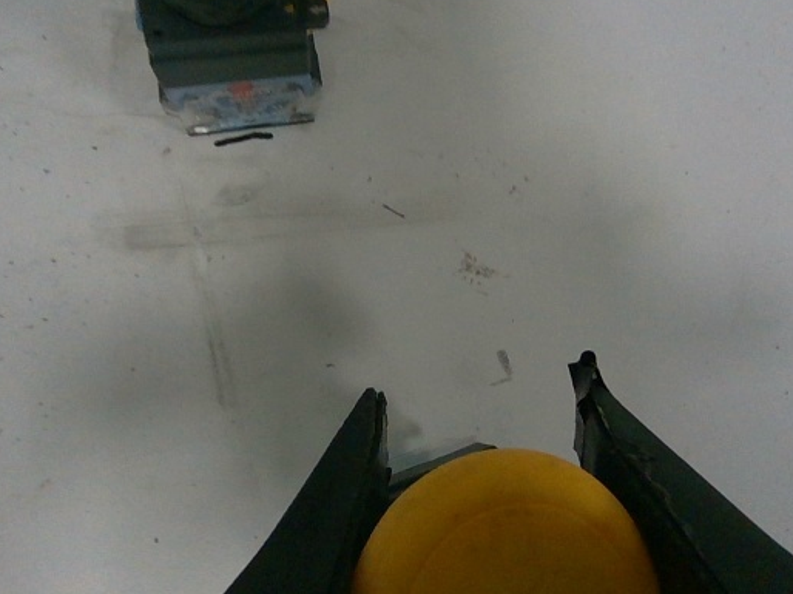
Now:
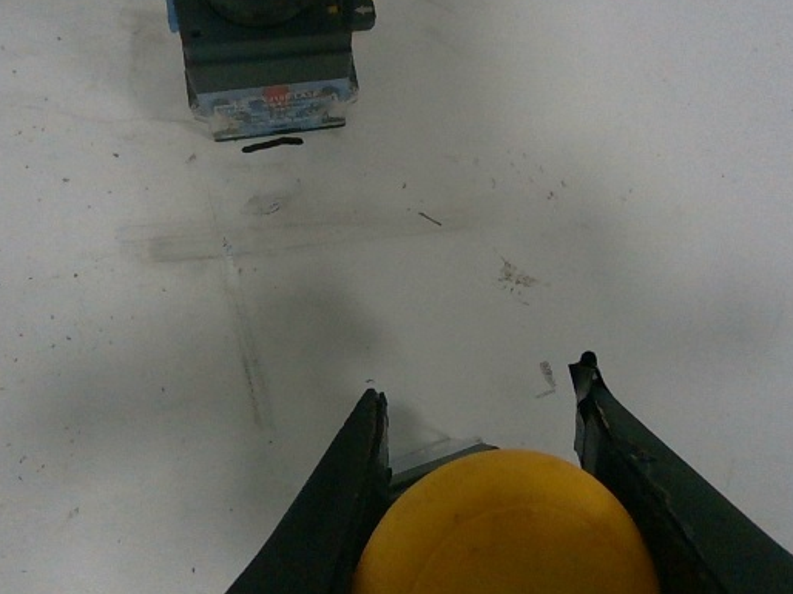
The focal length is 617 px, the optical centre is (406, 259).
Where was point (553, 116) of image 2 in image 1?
[518, 113]
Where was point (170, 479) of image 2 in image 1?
[137, 454]
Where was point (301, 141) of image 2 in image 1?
[271, 135]
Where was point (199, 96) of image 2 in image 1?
[168, 92]
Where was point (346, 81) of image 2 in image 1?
[308, 77]
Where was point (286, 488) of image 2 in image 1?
[247, 465]
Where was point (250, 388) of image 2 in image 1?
[216, 369]
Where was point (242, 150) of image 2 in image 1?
[215, 144]
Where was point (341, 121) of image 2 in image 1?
[310, 116]
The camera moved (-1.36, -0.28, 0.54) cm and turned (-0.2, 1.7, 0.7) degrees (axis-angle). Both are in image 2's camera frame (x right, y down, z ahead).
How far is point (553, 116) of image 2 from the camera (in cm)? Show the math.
Match in image 1: (518, 113)
Lens distortion: small
Corrected for the turn = (518, 113) rotated by (0.2, -1.7, -0.7) degrees = (497, 110)
Parallax in x = 497 − 553 = -56 px
Pixels from centre = 497 − 406 = 91 px
Depth = (focal length × move right − pixels from centre × move ahead) ÷ parallax = (617 × (-1.36) − 91 × 0.54) ÷ (-56) = (-839.12 − 49.14) ÷ (-56) = -888.26 ÷ (-56) = 15.9 cm
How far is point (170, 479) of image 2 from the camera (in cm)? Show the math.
Match in image 1: (137, 454)
Lens distortion: small
Corrected for the turn = (137, 454) rotated by (0.2, -1.7, -0.7) degrees = (118, 458)
Parallax in x = 118 − 170 = -52 px
Pixels from centre = 118 − 406 = -288 px
Depth = (focal length × move right − pixels from centre × move ahead) ÷ parallax = (617 × (-1.36) − (-288) × 0.54) ÷ (-52) = (-839.12 − (-155.52)) ÷ (-52) = -683.6 ÷ (-52) = 13.1 cm
